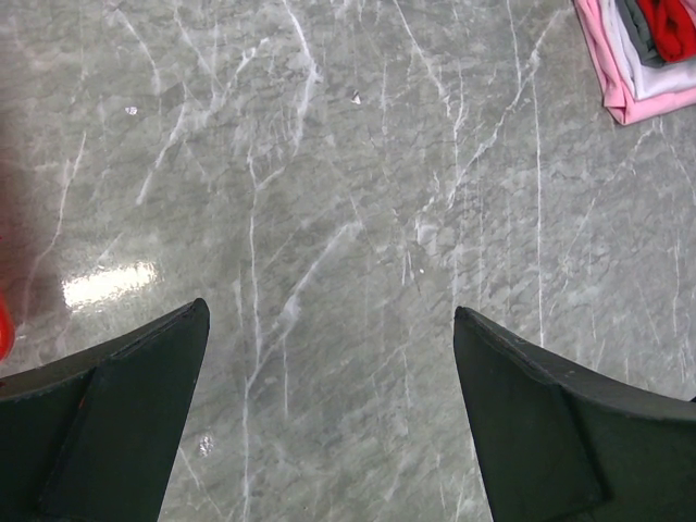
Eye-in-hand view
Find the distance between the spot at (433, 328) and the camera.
37.2 centimeters
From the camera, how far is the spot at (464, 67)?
41.9 centimeters
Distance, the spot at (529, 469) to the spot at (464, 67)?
41.5 centimeters
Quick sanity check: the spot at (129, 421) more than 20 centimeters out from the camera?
Nope
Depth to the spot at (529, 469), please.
8.7 centimeters
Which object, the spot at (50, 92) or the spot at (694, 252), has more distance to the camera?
The spot at (694, 252)
